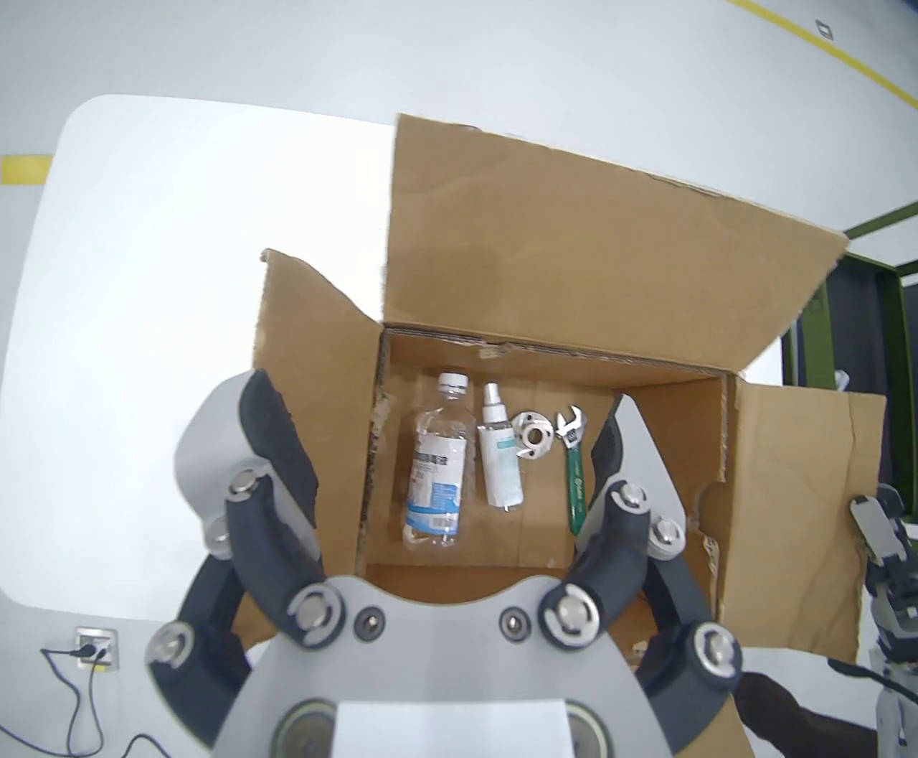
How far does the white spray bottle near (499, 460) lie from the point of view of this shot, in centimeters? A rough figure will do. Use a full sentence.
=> The estimated depth of the white spray bottle near (499, 460) from the camera is 37 cm.
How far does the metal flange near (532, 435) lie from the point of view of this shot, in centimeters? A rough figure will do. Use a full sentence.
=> The estimated depth of the metal flange near (532, 435) from the camera is 41 cm.
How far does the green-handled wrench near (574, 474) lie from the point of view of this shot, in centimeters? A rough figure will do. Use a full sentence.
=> The estimated depth of the green-handled wrench near (574, 474) from the camera is 41 cm.
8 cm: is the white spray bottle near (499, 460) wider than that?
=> No.
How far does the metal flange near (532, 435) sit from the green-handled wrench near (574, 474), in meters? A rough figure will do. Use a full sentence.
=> The distance separating the green-handled wrench near (574, 474) and the metal flange near (532, 435) is roughly 0.07 m.
